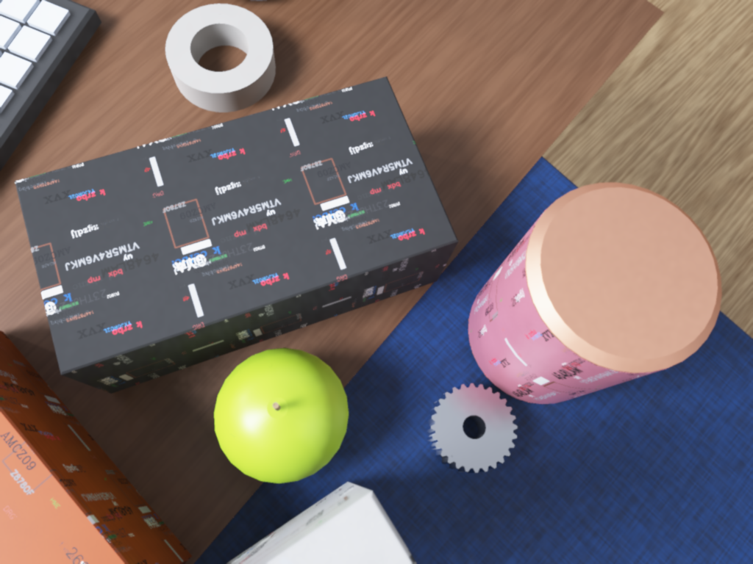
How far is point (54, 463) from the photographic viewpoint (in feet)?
0.758

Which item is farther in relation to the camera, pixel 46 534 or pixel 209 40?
pixel 209 40

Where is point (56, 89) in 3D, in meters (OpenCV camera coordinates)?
(-0.180, -0.109, 0.355)

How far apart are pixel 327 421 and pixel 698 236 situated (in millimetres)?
163

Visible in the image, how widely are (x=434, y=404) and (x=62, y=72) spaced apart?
10.81 inches

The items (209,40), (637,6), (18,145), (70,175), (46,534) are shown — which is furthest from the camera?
(637,6)

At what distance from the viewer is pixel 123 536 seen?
0.764 ft

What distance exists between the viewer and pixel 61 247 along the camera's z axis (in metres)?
0.265

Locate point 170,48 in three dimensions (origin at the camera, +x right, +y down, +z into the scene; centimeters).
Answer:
(-11.3, -12.8, 34.6)

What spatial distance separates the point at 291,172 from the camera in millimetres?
282

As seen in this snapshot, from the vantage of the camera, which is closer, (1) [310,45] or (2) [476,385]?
(2) [476,385]

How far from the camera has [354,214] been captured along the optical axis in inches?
10.97

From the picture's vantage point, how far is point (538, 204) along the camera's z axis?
1.169ft

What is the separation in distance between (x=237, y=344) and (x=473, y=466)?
127mm

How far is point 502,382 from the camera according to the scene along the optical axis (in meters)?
0.307

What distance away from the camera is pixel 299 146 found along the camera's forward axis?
0.940 feet

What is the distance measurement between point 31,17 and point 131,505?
269 millimetres
